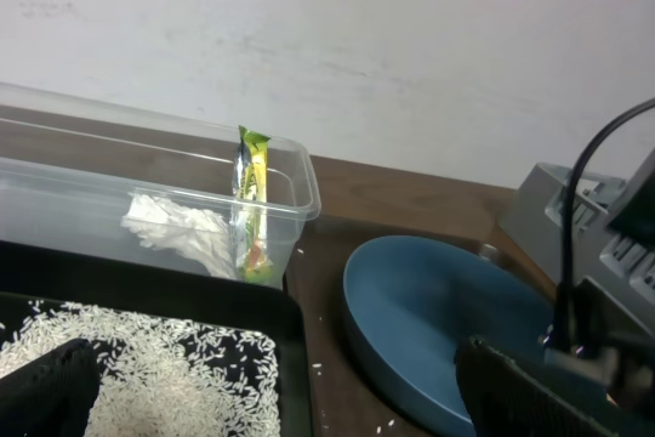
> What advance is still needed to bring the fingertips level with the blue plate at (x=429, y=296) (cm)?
23.8 cm
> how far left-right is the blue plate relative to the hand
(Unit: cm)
right 15.0 cm
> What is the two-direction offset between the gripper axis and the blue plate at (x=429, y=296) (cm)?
right 15.0 cm and down 16.3 cm
